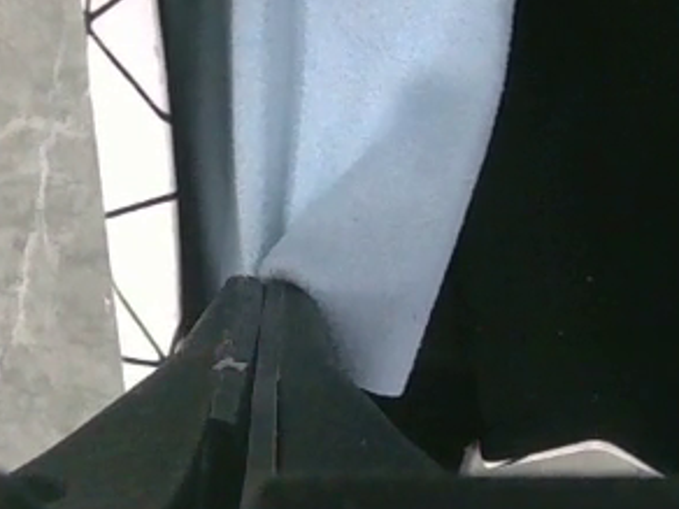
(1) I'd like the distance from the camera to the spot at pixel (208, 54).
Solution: approx. 155mm
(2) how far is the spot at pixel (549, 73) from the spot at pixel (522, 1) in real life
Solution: approx. 11mm
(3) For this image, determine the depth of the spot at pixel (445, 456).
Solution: approx. 170mm
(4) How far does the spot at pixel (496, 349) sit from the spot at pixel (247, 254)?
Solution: approx. 43mm
